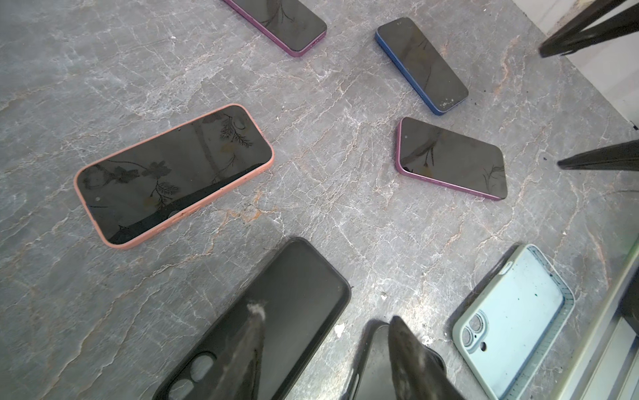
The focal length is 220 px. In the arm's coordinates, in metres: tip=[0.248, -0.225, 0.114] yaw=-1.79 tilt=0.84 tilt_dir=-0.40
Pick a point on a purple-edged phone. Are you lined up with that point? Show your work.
Purple-edged phone: at (442, 157)
Spot straight below the gripper: (299, 306)
Error right in the picture ≈ 0.164 m
Error up in the picture ≈ 0.149 m
Picture right, in the arm's axes = (cos(yaw), sin(yaw)) = (cos(-1.79), sin(-1.79)) = (-0.217, -0.976)
Picture up, in the arm's axes = (-sin(yaw), cos(yaw)) = (0.976, -0.217)
Move = error right × picture right + error up × picture up = 0.164 × (-0.217, -0.976) + 0.149 × (0.976, -0.217) = (0.110, -0.192) m
New position = tip + move = (0.248, -0.225) + (0.110, -0.192) = (0.358, -0.417) m
Length of the move = √(0.110² + (-0.192)²) = 0.221 m
Lined up (within 0.02 m)? 0.221 ≥ 0.02, so no
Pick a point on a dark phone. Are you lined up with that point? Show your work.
Dark phone: at (433, 79)
Spot straight below the gripper: (299, 306)
Error right in the picture ≈ 0.173 m
Error up in the picture ≈ 0.262 m
Picture right, in the arm's axes = (cos(yaw), sin(yaw)) = (cos(-1.79), sin(-1.79)) = (-0.217, -0.976)
Picture up, in the arm's axes = (-sin(yaw), cos(yaw)) = (0.976, -0.217)
Move = error right × picture right + error up × picture up = 0.173 × (-0.217, -0.976) + 0.262 × (0.976, -0.217) = (0.218, -0.226) m
New position = tip + move = (0.248, -0.225) + (0.218, -0.226) = (0.466, -0.451) m
Length of the move = √(0.218² + (-0.226)²) = 0.314 m
Lined up (within 0.02 m)? 0.314 ≥ 0.02, so no
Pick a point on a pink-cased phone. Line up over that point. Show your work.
Pink-cased phone: at (223, 190)
Spot straight below the gripper: (299, 306)
Error right in the picture ≈ -0.072 m
Error up in the picture ≈ 0.090 m
Picture right, in the arm's axes = (cos(yaw), sin(yaw)) = (cos(-1.79), sin(-1.79)) = (-0.217, -0.976)
Picture up, in the arm's axes = (-sin(yaw), cos(yaw)) = (0.976, -0.217)
Move = error right × picture right + error up × picture up = -0.072 × (-0.217, -0.976) + 0.090 × (0.976, -0.217) = (0.103, 0.051) m
New position = tip + move = (0.248, -0.225) + (0.103, 0.051) = (0.351, -0.174) m
Length of the move = √(0.103² + 0.051²) = 0.115 m
Already lined up (within 0.02 m)? 0.115 ≥ 0.02, so no
